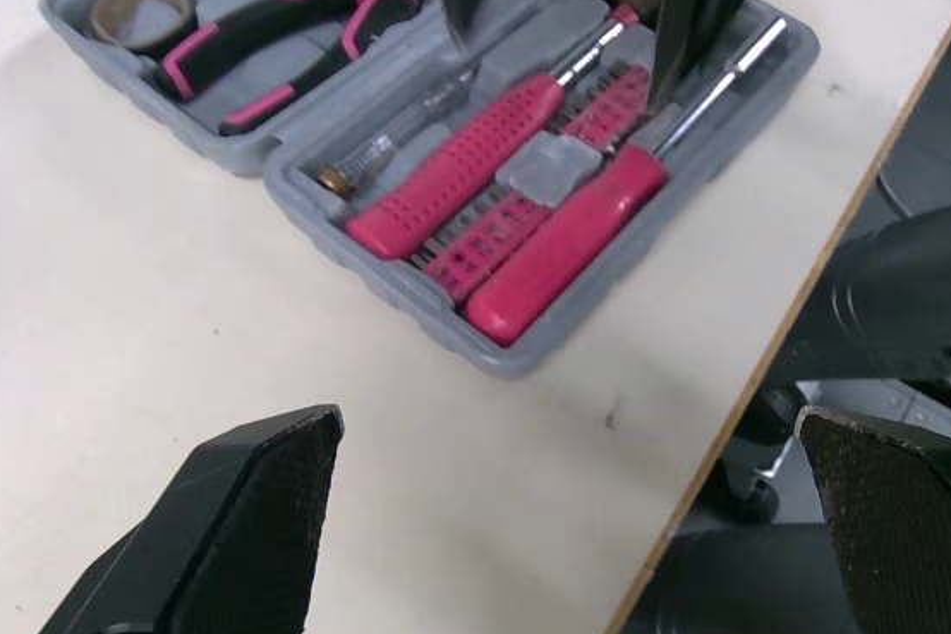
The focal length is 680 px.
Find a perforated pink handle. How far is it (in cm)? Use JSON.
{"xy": [397, 224], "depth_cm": 23.0}
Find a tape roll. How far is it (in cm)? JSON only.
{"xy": [145, 16], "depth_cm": 26.8}
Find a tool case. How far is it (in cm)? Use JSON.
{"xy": [531, 18], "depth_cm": 28.6}
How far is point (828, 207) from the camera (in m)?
0.27
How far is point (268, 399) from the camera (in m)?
0.22
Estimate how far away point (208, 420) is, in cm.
21.1
